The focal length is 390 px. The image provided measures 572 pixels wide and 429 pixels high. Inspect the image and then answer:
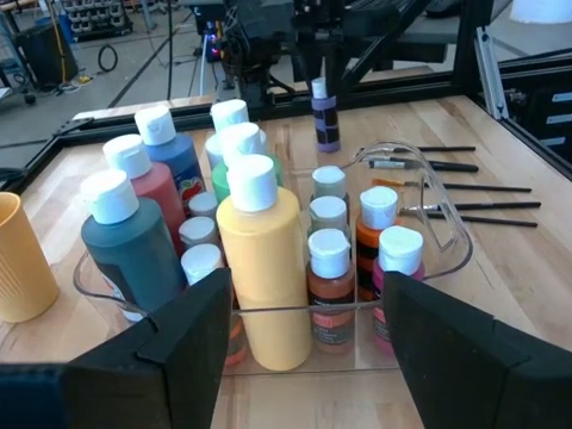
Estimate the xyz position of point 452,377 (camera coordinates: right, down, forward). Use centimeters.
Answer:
(3.1, 3.1, 7.3)

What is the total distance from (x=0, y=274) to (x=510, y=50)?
11.828 feet

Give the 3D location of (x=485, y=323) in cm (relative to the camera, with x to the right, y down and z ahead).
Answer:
(3.8, 2.1, 7.4)

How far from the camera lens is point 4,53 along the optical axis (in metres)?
3.753

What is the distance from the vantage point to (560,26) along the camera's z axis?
11.076 feet

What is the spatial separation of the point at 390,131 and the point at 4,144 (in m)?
3.319

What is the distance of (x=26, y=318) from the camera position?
358mm

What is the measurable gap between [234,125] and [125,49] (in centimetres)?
505.4

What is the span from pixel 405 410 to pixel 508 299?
137 millimetres

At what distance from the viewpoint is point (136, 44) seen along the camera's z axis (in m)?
4.624

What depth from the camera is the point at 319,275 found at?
0.249m

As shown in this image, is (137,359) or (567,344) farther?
(567,344)

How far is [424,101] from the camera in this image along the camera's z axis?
2.207ft

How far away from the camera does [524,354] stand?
0.204 feet

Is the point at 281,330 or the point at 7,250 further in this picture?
the point at 7,250

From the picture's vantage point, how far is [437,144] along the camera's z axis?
0.549 m

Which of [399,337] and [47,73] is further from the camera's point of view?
[47,73]

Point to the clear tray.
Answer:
(448,238)
